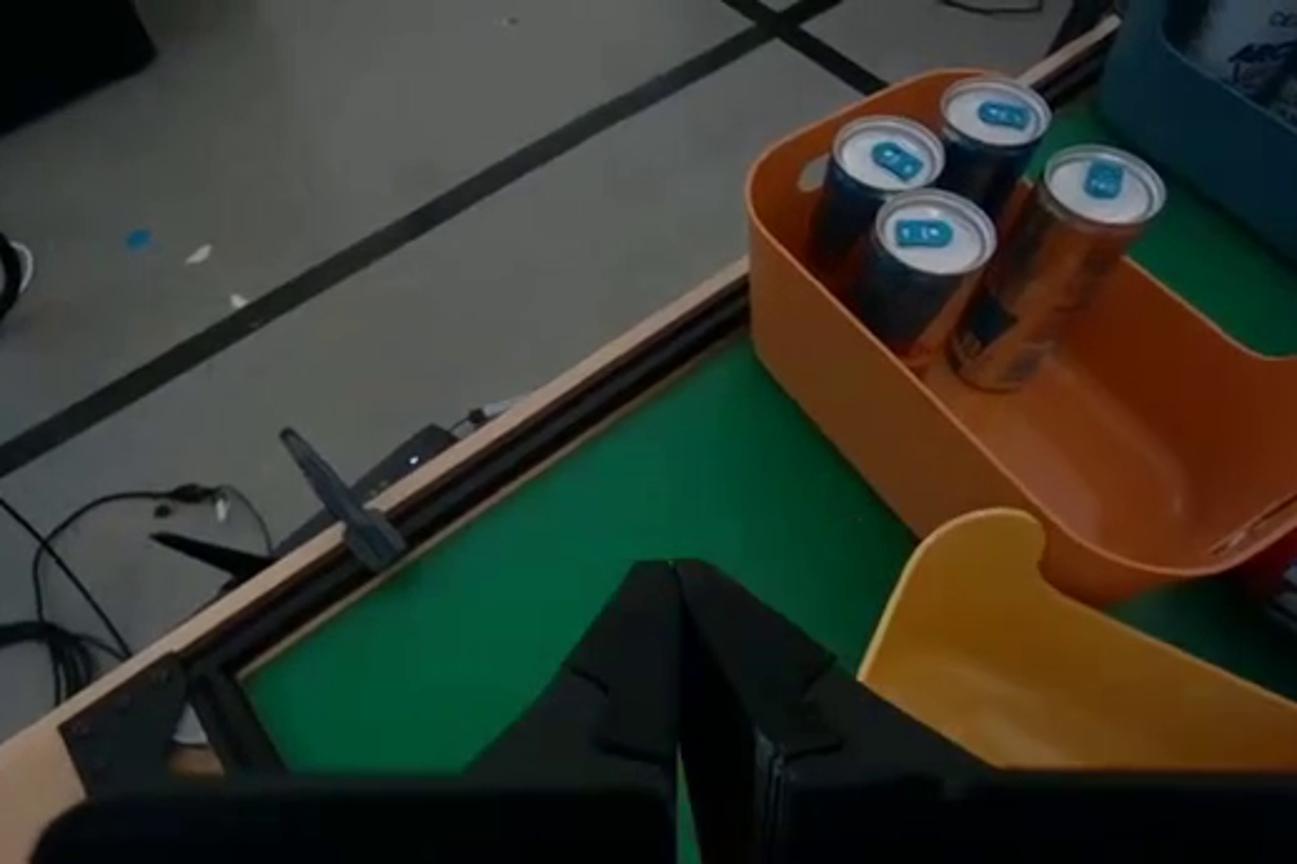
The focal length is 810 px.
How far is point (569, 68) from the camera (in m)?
1.99
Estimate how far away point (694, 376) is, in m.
0.50
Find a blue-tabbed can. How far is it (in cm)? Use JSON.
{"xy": [935, 239], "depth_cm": 36.4}
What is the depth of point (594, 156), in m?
1.83
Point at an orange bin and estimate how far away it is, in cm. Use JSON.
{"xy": [1173, 442], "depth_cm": 44.3}
